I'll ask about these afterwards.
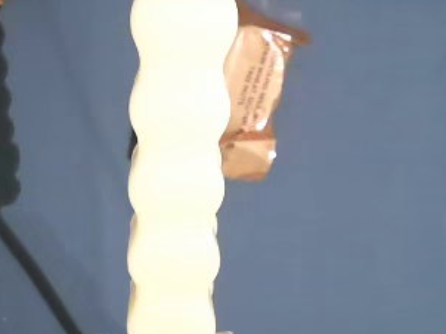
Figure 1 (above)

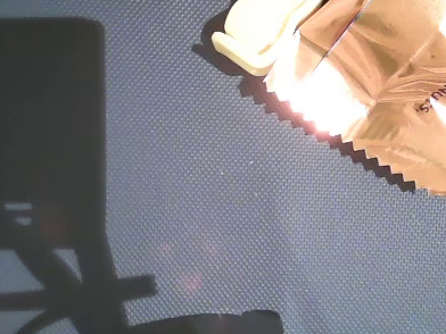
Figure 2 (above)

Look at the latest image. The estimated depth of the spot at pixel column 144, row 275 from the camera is 0.130 m.
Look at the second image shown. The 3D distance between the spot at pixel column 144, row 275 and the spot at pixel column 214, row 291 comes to 0.015 m.
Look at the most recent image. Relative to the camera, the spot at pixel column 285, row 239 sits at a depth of 0.127 m.
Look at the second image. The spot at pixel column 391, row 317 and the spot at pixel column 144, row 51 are 0.077 m apart.
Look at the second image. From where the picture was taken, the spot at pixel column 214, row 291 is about 0.128 m away.
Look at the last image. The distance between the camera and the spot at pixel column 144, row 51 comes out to 0.129 m.
